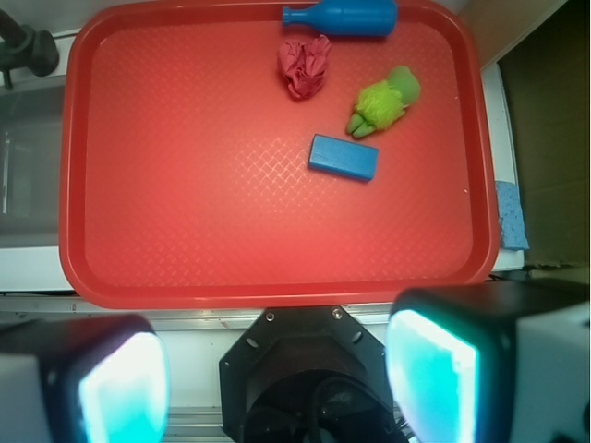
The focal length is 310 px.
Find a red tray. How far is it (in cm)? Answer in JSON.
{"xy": [185, 241], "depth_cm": 28.5}
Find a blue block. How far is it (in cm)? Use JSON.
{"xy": [343, 157], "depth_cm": 27.7}
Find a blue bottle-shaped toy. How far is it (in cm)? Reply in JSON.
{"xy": [344, 17], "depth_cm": 27.8}
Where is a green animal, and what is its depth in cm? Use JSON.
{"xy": [383, 101], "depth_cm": 26.7}
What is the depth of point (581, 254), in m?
0.234
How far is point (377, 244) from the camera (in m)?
0.288
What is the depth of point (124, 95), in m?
0.294
